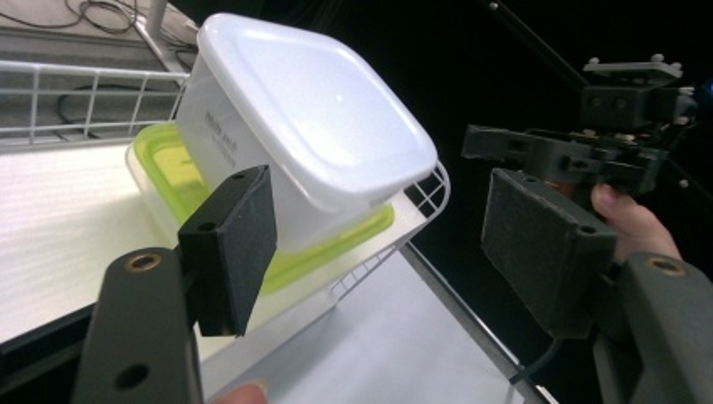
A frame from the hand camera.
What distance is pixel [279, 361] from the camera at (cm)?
About 41.4 cm
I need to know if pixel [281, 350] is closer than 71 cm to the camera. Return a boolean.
True
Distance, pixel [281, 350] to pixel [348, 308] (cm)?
About 12.4 cm
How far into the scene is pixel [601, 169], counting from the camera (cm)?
About 23.3 cm
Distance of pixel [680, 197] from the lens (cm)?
About 93.5 cm
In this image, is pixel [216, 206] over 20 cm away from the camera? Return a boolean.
False
